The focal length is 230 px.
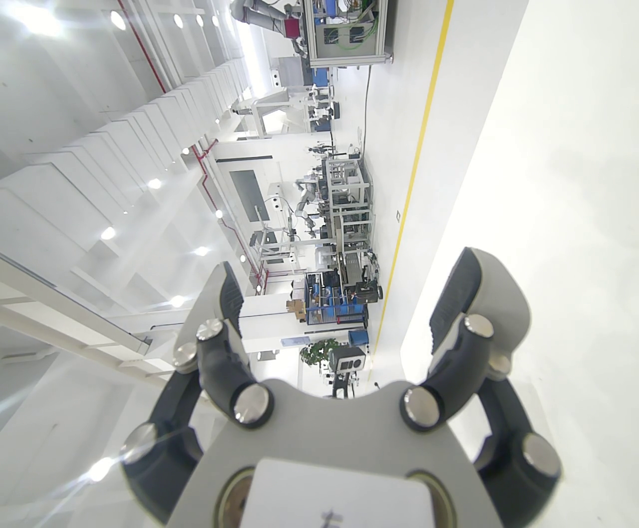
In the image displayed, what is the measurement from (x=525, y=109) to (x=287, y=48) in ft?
26.456

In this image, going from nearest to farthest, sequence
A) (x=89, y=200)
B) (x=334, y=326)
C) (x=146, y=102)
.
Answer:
(x=89, y=200), (x=146, y=102), (x=334, y=326)

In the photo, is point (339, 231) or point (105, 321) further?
point (339, 231)

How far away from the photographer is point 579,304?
0.687ft

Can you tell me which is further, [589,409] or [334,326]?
[334,326]

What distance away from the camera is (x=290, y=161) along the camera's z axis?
677.6 cm

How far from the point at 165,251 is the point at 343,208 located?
366.3cm

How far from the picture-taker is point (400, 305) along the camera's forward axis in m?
3.154

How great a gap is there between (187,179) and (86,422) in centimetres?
417.9

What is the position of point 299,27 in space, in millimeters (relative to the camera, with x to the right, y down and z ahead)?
(-429, -2412, 2447)

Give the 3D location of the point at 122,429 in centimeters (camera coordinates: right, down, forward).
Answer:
(-334.6, 281.8, 341.8)

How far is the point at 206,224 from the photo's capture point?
570.4 cm

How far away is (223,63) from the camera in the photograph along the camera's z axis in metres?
5.584

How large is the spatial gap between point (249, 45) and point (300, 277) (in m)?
6.619

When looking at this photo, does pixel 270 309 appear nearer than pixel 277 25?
No

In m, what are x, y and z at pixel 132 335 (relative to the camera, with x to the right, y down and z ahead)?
(-2.949, 1.261, 3.182)

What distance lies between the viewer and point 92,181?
2492mm

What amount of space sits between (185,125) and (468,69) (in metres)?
4.544

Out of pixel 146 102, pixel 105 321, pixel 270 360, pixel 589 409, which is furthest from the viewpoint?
pixel 270 360

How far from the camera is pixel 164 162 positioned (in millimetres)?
3506

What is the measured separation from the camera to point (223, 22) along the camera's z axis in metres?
5.557

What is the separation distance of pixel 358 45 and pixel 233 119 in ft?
18.129

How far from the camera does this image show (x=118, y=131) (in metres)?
2.801
